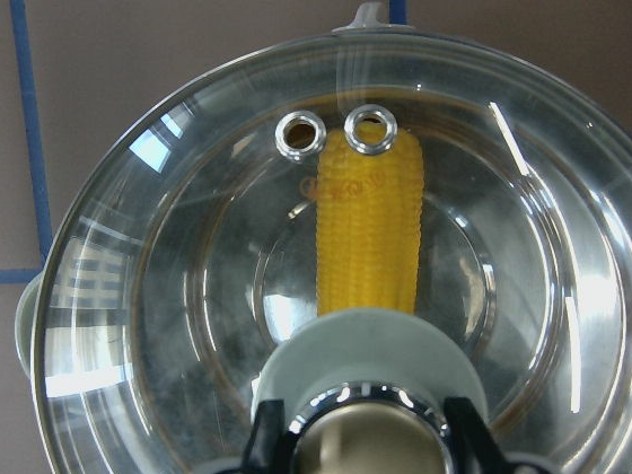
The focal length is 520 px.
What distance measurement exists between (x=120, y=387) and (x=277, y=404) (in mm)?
103

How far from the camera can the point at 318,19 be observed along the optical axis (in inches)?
12.40

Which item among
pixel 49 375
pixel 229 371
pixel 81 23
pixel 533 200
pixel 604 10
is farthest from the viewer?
pixel 81 23

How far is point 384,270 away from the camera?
0.24 metres

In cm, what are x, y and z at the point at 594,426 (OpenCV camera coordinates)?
(12.1, 8.3, 22.5)

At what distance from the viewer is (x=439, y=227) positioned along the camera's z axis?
29.4cm

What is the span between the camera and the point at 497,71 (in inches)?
7.52

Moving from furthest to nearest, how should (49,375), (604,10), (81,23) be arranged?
1. (81,23)
2. (604,10)
3. (49,375)

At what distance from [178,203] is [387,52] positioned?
105mm

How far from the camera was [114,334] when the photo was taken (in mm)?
220

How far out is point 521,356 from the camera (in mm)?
277

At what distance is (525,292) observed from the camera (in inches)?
10.86

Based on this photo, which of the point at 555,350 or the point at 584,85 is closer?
the point at 555,350

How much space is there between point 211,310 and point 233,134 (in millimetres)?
100

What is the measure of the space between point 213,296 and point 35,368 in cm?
9.4

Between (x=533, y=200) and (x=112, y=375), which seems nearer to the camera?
(x=112, y=375)

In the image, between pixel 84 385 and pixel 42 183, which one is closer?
pixel 84 385

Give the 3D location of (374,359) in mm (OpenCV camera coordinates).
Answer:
(17, 36, 155)

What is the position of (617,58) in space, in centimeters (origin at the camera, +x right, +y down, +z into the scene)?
(17.6, -10.4, 29.8)

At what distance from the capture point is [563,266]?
25.2cm

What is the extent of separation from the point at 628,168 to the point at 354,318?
11.3 centimetres

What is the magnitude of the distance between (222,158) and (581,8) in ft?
0.76

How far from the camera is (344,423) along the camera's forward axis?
13.5 centimetres
